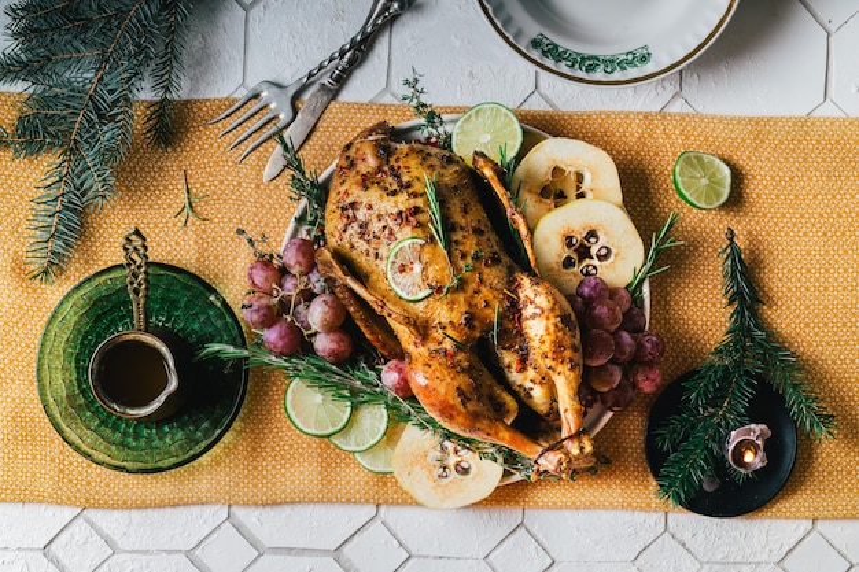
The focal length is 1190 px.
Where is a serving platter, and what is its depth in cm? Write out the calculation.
Pixel: (417, 133)
Endpoints: (332, 163), (612, 413)
Size in the image = √((612 - 332)² + (413 - 163)²) = 375 px
True size ≈ 29.9 cm
Distance from the camera = focal length × true size / size in the image = 1190 × 29.9 / 375 = 94.9 cm
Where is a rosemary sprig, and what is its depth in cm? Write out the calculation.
Pixel: (364, 392)
Endpoints: (210, 343), (531, 464)
Size in the image = √((531 - 210)² + (464 - 343)²) = 343 px
True size ≈ 26.5 cm
Distance from the camera = focal length × true size / size in the image = 1190 × 26.5 / 343 = 91.9 cm
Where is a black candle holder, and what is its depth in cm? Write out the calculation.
Pixel: (721, 480)
Endpoints: (645, 428), (792, 469)
Size in the image = √((792 - 645)² + (469 - 428)²) = 153 px
True size ≈ 12.4 cm
Distance from the camera = focal length × true size / size in the image = 1190 × 12.4 / 153 = 96.4 cm
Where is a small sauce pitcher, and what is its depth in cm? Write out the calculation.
Pixel: (136, 354)
Endpoints: (135, 228), (137, 420)
Size in the image = √((137 - 135)² + (420 - 228)²) = 192 px
True size ≈ 14.7 cm
Distance from the camera = focal length × true size / size in the image = 1190 × 14.7 / 192 = 91.1 cm
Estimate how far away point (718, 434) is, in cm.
94.6
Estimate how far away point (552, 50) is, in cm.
98.0
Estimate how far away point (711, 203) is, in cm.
98.1
